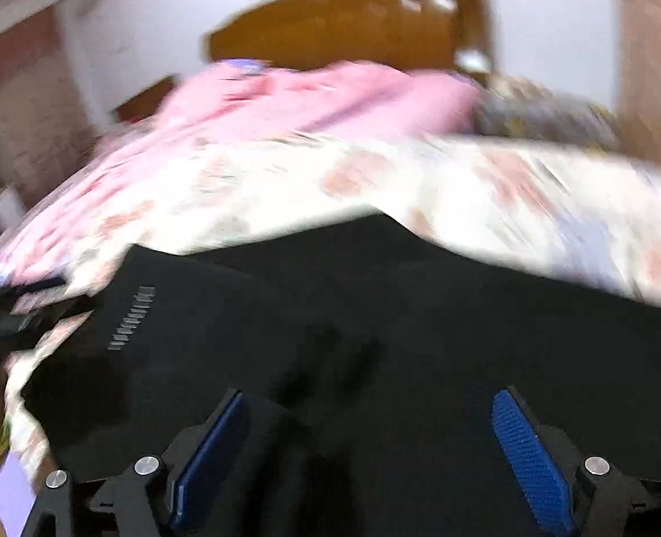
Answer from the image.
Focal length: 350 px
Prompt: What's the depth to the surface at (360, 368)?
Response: Around 17.9cm.

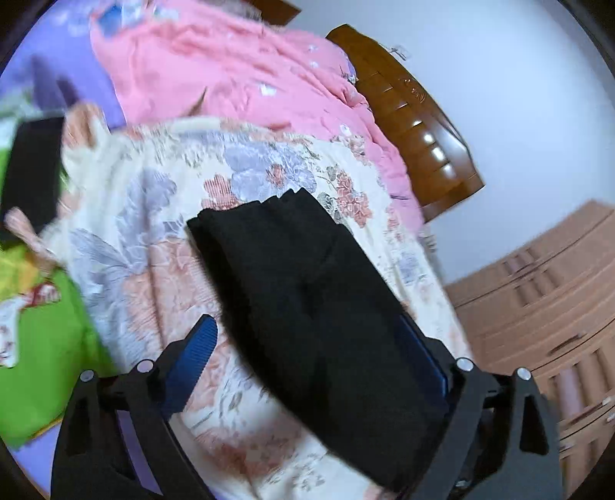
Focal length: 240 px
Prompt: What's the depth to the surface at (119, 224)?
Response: Around 11.4cm.

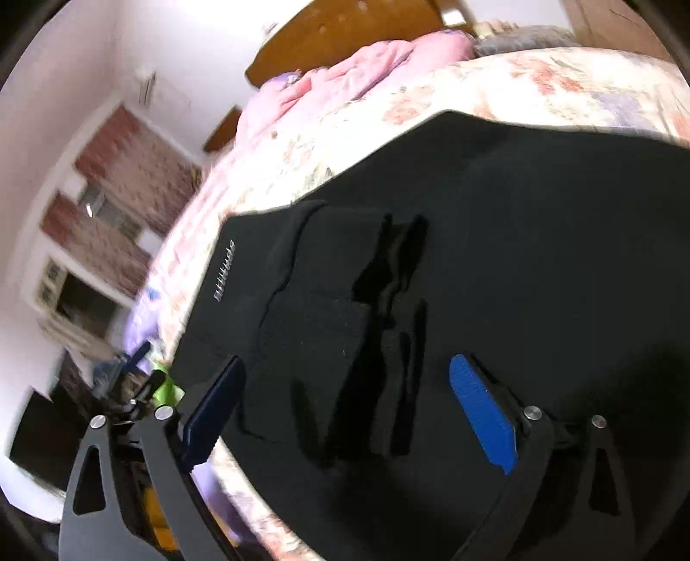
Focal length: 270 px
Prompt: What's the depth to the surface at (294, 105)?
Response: Around 109.5cm.

